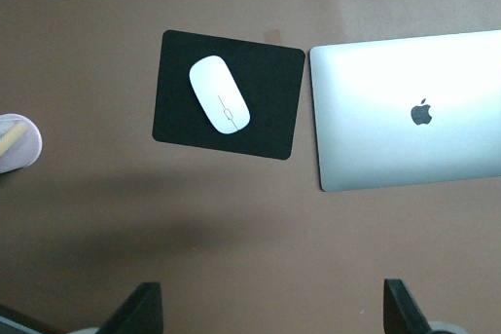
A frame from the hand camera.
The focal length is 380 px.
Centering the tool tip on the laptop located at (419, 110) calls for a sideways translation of 18.4 cm to the right.
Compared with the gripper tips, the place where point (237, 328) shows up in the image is lower.
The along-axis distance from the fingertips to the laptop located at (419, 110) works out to 38.9 cm.
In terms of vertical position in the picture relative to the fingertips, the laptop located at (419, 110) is further up.
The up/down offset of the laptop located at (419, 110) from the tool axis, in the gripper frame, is 8.0 cm up.
